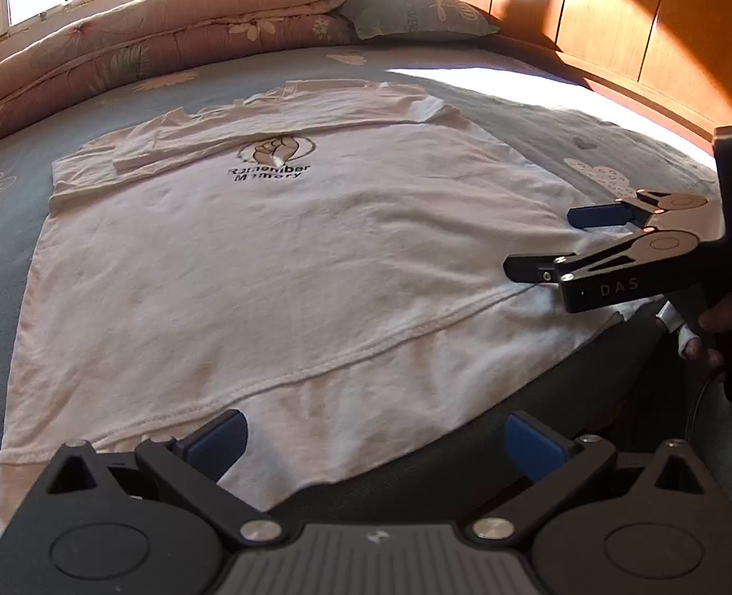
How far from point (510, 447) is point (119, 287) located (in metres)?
0.237

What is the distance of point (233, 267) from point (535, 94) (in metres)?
0.665

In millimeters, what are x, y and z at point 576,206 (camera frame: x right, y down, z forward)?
(185, -84, 311)

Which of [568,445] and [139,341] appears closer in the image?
[568,445]

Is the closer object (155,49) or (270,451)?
(270,451)

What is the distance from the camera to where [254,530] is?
59mm

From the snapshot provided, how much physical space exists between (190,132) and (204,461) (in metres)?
0.433

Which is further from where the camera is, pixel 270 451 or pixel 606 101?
pixel 606 101

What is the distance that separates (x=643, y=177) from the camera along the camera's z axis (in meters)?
0.393

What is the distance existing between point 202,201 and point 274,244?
0.092m

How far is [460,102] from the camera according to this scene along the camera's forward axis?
51.7cm

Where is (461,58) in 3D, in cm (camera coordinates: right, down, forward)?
(22.8, -59.0, 82.3)

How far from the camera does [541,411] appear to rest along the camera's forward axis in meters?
0.178

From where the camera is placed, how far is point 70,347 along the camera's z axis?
0.183m

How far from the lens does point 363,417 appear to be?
6.62 inches

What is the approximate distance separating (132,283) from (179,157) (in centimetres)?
19.5

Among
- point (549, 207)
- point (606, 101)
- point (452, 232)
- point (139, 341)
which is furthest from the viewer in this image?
point (606, 101)

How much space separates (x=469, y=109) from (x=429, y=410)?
0.458 meters

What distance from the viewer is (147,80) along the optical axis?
72.4cm

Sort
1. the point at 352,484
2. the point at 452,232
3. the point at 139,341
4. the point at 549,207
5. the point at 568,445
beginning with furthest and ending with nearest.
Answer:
1. the point at 549,207
2. the point at 452,232
3. the point at 139,341
4. the point at 352,484
5. the point at 568,445

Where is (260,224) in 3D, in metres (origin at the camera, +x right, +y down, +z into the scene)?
(-0.074, -0.051, 0.268)

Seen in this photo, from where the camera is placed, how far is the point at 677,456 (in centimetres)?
6.7

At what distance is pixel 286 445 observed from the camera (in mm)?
158
